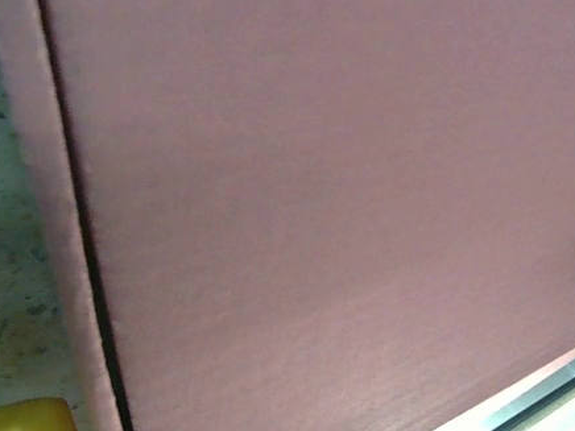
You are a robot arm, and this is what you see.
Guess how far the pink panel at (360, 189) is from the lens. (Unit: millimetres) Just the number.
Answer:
97
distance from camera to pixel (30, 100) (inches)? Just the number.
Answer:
2.5
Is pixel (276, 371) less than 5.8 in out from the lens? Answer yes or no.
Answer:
yes
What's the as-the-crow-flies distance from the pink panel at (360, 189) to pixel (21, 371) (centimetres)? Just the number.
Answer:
7.7
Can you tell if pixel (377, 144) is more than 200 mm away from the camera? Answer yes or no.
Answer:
no
